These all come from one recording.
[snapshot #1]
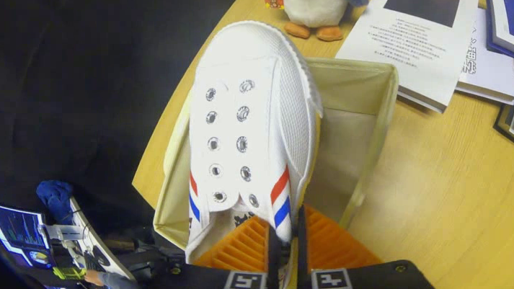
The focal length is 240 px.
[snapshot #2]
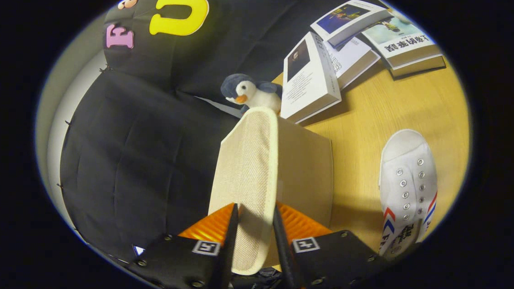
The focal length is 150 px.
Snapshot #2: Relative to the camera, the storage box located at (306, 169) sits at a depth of 20.6 centimeters.
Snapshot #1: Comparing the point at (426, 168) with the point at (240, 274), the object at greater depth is the point at (426, 168).
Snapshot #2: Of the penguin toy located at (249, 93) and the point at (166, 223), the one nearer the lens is the penguin toy located at (249, 93).
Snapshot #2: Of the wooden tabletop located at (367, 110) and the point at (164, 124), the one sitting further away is the point at (164, 124).
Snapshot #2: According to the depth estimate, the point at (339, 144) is 26.5 centimeters from the camera.
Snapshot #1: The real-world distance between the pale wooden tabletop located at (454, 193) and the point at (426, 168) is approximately 6.9 centimeters.
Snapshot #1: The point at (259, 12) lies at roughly 46.1 centimeters from the camera.
